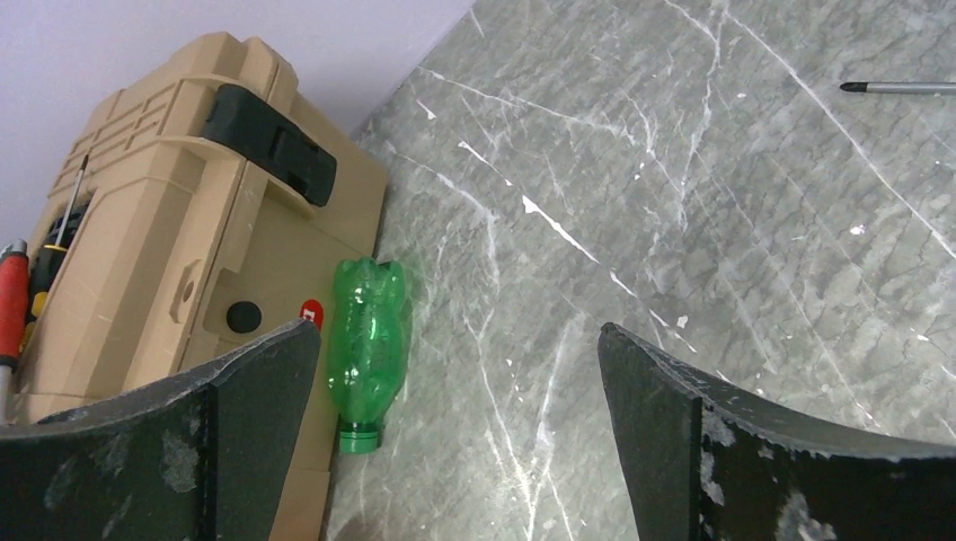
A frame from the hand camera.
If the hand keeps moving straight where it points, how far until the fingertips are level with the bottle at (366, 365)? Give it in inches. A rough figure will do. 4 inches
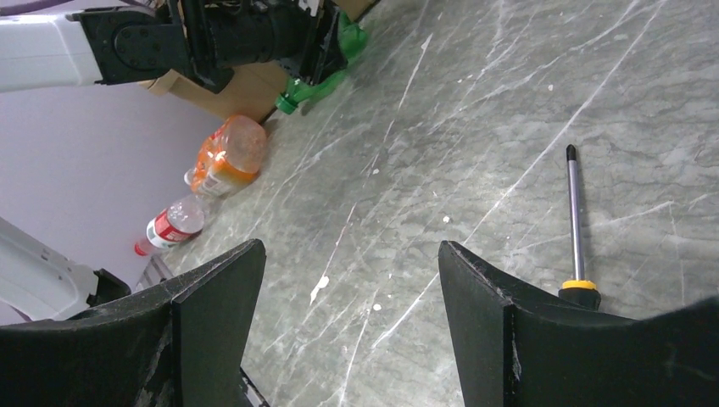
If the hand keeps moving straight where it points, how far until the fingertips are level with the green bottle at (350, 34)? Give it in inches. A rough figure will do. 16 inches
